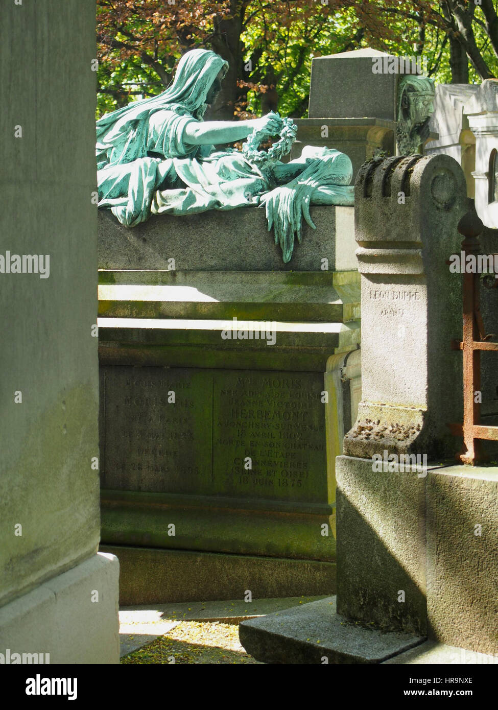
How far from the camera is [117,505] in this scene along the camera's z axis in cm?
762

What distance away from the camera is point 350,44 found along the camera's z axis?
21.0m

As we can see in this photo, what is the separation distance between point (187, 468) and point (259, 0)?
12332mm

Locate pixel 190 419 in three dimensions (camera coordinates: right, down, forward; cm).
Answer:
(-43, 47, 740)

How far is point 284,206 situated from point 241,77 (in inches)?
483

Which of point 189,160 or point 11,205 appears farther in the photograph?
point 189,160

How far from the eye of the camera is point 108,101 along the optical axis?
68.9 feet

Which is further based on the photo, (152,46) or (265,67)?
(265,67)

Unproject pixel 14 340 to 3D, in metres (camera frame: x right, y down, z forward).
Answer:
(-0.89, -0.05, 3.83)

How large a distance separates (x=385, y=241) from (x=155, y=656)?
2504 millimetres

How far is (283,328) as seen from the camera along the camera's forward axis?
693 centimetres

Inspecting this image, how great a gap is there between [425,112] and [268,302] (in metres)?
4.92

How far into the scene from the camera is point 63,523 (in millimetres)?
4176

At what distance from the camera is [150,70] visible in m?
22.0

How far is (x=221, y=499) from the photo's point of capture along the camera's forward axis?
727 cm

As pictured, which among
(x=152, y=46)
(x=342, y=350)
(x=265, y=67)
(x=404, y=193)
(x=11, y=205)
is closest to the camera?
(x=11, y=205)

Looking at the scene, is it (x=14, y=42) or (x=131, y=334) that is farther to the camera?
(x=131, y=334)

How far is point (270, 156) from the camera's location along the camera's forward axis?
752 centimetres

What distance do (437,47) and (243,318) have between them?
77.8 feet

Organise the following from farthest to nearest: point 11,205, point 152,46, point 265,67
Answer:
1. point 265,67
2. point 152,46
3. point 11,205

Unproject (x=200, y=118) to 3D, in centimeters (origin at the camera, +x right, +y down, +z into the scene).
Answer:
(-39, -190, 812)

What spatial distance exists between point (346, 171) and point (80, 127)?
11.4 feet

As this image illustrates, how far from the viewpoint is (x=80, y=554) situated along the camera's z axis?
14.1 feet
